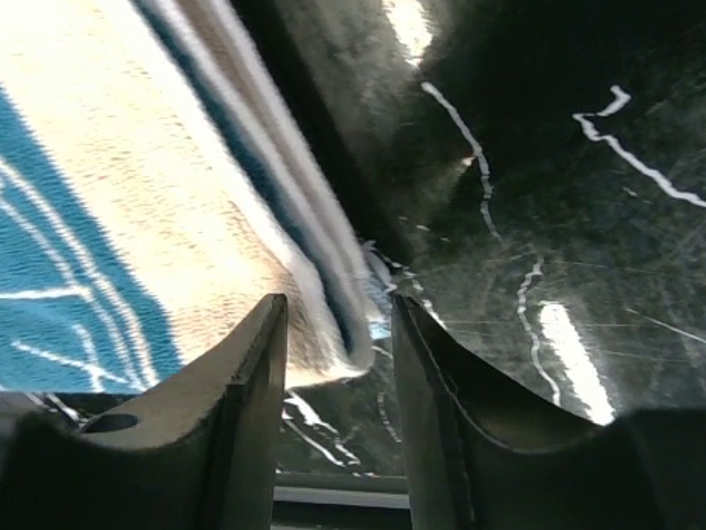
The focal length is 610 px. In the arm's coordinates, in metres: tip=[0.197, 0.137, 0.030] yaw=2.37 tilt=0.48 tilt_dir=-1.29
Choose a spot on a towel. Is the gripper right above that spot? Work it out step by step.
Towel: pixel (81, 193)
Where the gripper would land: (338, 311)
Gap right in the picture ≈ -0.073 m
Gap up in the picture ≈ 0.019 m
Picture right, in the arm's axes = (cos(yaw), sin(yaw)) = (cos(2.37), sin(2.37)) = (-0.717, 0.697)
Picture up, in the arm's axes = (-sin(yaw), cos(yaw)) = (-0.697, -0.717)
Move = gap right · picture right + gap up · picture up = -0.073 · (-0.717, 0.697) + 0.019 · (-0.697, -0.717) = (0.039, -0.065) m
New position = tip + move = (0.197, 0.137) + (0.039, -0.065) = (0.236, 0.072) m
Length of the move = √(0.039² + (-0.065)²) = 0.076 m
Lined up (within 0.02 m)? 0.076 ≥ 0.02, so no
